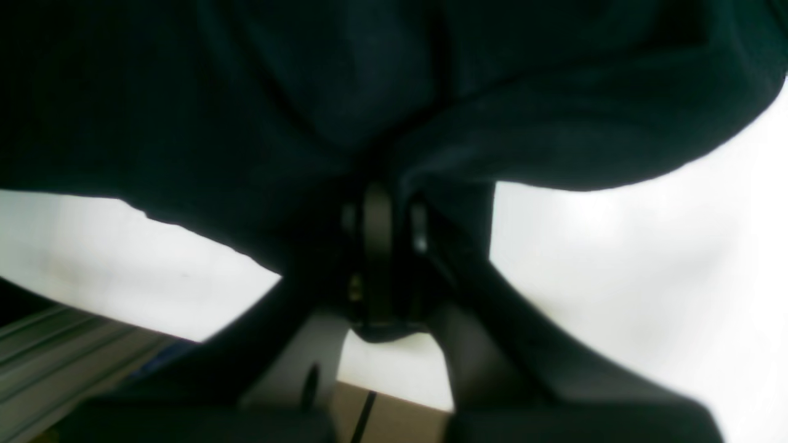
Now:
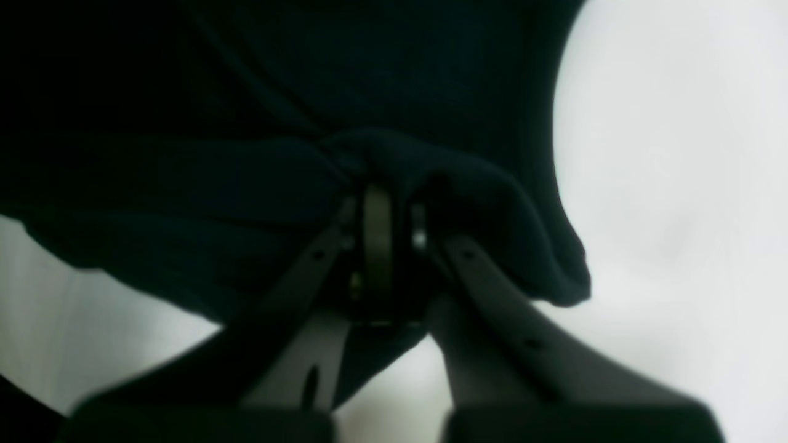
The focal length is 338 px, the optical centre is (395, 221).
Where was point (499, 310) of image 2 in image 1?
on the gripper
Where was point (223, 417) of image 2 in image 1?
on the gripper
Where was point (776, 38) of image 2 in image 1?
out of view
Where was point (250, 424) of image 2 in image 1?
on the gripper
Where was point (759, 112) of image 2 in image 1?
out of view
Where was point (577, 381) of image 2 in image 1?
on the gripper
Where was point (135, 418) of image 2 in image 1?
on the gripper
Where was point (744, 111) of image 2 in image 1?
out of view
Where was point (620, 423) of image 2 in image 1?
on the gripper
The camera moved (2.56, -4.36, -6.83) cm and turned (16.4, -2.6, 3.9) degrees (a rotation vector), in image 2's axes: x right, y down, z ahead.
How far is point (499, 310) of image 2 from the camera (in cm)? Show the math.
Match in image 1: it moves with the camera, so can't triangulate
Depth ≈ 6.3 cm
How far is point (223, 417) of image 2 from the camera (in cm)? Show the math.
Match in image 1: it moves with the camera, so can't triangulate
Depth ≈ 3.6 cm
